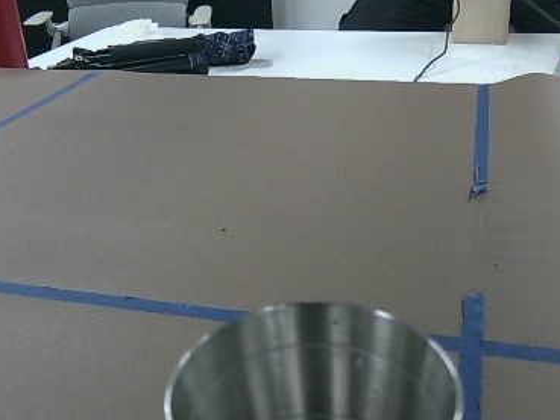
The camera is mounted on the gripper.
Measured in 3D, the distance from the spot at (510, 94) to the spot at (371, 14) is 94.4 centimeters.
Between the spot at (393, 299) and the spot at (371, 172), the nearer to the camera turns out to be the spot at (393, 299).
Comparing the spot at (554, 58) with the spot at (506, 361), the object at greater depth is the spot at (554, 58).
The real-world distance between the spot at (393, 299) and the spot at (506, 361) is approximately 6.5 centimeters.
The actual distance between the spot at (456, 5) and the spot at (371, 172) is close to 81.9 centimeters.
